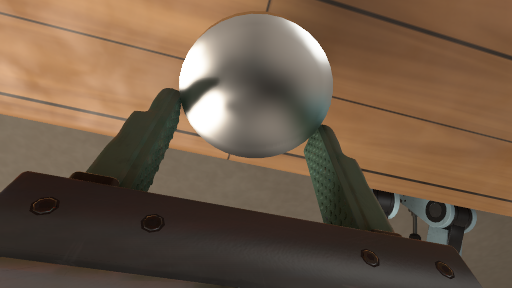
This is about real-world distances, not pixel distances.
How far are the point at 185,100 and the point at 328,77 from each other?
71mm

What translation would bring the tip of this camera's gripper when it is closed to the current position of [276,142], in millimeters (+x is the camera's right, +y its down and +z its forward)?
(16, 11, -3)

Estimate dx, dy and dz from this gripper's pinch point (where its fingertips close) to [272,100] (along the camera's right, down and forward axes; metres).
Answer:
(0.013, -0.010, -0.017)

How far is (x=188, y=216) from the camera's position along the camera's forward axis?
61mm

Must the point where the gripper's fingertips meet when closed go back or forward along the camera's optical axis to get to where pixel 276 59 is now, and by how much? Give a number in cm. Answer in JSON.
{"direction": "back", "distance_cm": 2.8}

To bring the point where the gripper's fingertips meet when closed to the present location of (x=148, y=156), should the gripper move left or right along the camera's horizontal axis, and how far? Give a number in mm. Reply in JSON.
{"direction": "left", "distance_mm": 32}

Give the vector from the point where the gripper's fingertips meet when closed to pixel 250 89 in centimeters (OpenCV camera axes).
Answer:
(0.2, -1.5, -2.0)

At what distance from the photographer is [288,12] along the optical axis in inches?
6.96

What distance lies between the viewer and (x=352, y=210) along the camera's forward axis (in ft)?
0.324

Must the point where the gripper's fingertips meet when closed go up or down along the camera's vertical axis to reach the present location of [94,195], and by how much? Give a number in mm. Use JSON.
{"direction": "down", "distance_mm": 23}

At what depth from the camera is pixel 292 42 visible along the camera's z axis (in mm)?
120

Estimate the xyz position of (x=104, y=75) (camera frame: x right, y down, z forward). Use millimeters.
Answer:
(-110, -50, 198)

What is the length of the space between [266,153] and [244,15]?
0.236ft

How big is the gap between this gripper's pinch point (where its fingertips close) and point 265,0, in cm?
8.2

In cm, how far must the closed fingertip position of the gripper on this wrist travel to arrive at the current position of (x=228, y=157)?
9.5

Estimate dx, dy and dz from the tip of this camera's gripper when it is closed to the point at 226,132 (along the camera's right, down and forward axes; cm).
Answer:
(-1.1, 0.6, -0.7)

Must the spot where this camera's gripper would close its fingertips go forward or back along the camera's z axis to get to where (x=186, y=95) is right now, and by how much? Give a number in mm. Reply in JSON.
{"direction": "back", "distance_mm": 18}

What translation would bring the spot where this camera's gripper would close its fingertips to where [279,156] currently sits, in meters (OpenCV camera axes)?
(0.026, 0.023, 0.088)

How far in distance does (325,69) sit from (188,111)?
70mm

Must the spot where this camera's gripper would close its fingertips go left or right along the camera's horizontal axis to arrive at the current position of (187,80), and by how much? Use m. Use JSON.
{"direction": "left", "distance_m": 0.028}
